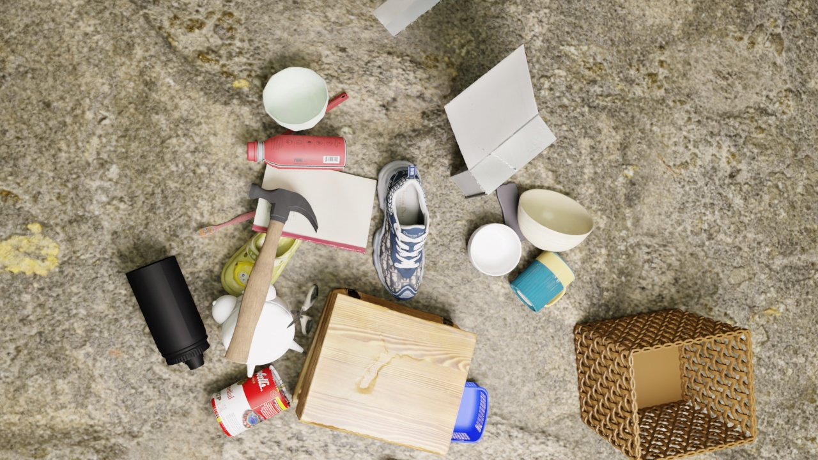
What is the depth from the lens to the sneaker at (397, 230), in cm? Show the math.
Edge pixels: (406, 161), (395, 298)
Real size parallel to the image plane ≈ 25.6 cm
Apparent size = √((406 - 395)² + (298 - 161)²) = 137 px
Focal length ≈ 590 px
Depth = focal length · real size / apparent size = 590 · 25.6 / 137 = 110.2 cm
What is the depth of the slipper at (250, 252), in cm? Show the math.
Edge pixels: (283, 236), (233, 295)
Real size parallel to the image plane ≈ 14.1 cm
Apparent size = √((283 - 233)² + (295 - 236)²) = 77 px
Depth = focal length · real size / apparent size = 590 · 14.1 / 77 = 108.0 cm
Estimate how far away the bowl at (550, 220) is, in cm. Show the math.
Edge pixels: (517, 220), (593, 220)
Real size parallel to the image plane ≈ 14.9 cm
Apparent size = 593 - 517 = 76 px
Depth = focal length · real size / apparent size = 590 · 14.9 / 76 = 115.7 cm
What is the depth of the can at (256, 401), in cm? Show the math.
Edge pixels: (216, 420), (284, 385)
Real size parallel to the image plane ≈ 14.0 cm
Apparent size = √((284 - 216)² + (420 - 385)²) = 76 px
Depth = focal length · real size / apparent size = 590 · 14.0 / 76 = 108.7 cm
